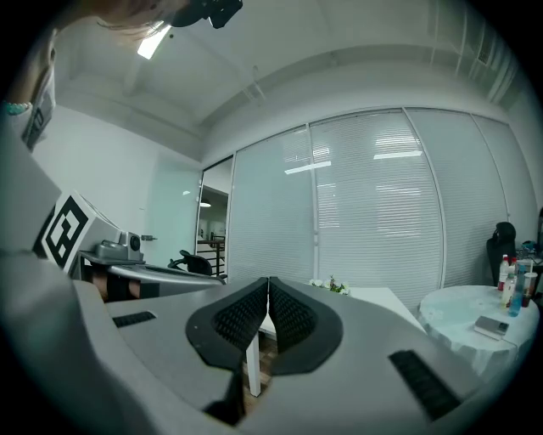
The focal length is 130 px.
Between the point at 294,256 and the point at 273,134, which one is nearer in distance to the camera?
the point at 294,256

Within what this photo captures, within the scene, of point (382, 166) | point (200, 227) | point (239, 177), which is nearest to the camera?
point (382, 166)

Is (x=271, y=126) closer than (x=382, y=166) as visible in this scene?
No

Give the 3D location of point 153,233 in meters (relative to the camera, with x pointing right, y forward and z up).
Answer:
(-1.814, 1.552, -0.263)

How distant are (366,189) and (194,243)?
260.6cm

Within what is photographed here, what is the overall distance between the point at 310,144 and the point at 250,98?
1555 millimetres

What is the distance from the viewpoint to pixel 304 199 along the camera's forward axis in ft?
3.893

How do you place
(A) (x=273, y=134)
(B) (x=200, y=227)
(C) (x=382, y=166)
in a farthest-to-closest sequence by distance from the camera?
1. (B) (x=200, y=227)
2. (A) (x=273, y=134)
3. (C) (x=382, y=166)

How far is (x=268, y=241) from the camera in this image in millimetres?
1317

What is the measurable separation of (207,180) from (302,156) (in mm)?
1924

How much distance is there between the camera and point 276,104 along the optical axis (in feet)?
5.111

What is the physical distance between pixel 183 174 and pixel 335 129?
7.980 ft

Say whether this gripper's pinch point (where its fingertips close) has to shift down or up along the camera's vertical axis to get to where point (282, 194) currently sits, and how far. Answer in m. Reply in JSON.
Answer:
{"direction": "up", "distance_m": 0.272}

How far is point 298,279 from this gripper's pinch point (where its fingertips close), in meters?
1.154

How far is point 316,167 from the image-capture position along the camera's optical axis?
3.833 feet

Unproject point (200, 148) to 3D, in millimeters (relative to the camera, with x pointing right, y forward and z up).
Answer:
(-1479, 2308, 1419)

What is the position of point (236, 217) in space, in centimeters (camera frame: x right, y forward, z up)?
(-44.7, 160.0, -2.3)

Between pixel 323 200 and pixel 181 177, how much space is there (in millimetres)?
2321

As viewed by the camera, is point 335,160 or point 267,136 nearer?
point 335,160

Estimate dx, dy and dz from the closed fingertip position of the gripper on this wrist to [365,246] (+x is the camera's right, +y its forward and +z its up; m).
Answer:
(0.751, 0.767, -0.191)

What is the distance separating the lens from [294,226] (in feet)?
3.924

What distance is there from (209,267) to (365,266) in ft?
3.792

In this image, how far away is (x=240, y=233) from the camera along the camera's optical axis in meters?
1.527

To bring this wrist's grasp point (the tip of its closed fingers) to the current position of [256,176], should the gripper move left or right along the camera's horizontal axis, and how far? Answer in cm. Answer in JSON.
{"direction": "left", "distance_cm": 17.4}

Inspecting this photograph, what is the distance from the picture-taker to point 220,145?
209.9cm

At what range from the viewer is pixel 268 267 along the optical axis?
127.3cm

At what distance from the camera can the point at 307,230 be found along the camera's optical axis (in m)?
1.130
